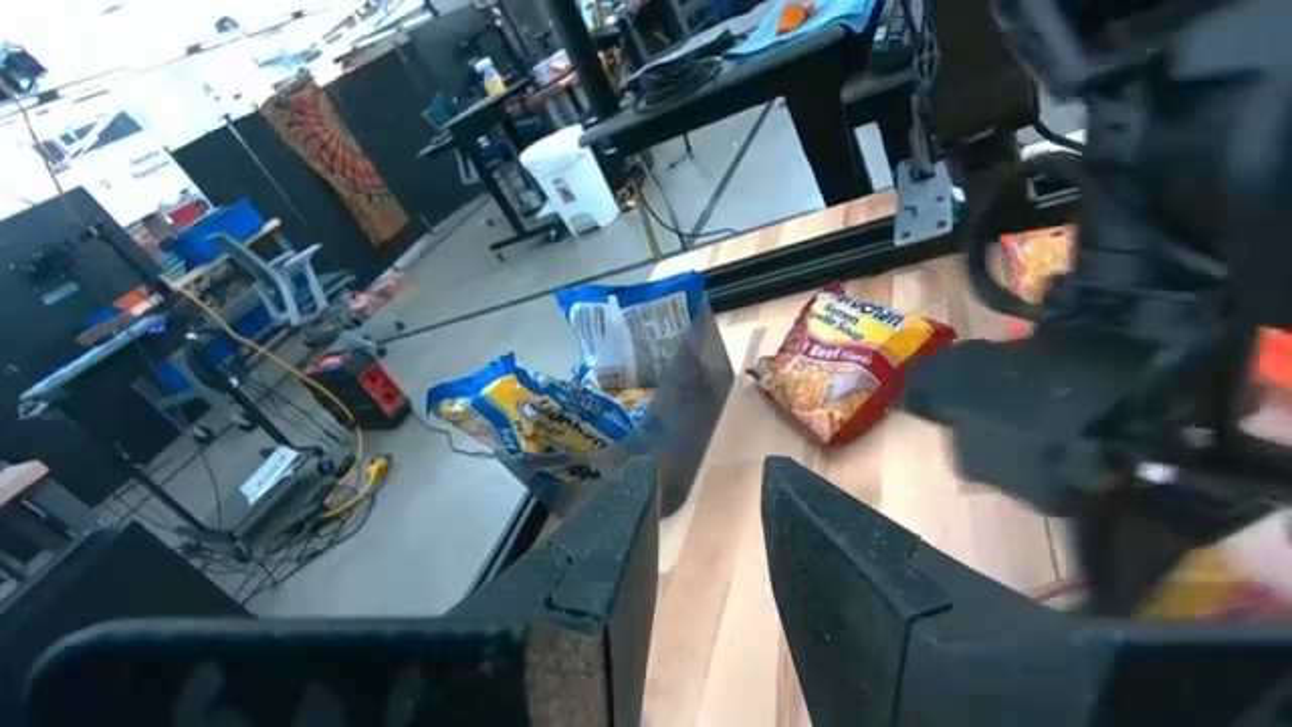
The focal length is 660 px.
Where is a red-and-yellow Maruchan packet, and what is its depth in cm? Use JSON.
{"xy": [832, 374], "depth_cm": 45.3}
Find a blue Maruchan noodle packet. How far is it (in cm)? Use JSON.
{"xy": [630, 320], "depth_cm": 51.0}
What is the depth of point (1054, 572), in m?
0.310
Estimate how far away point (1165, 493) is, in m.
0.216
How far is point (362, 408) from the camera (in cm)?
319.8
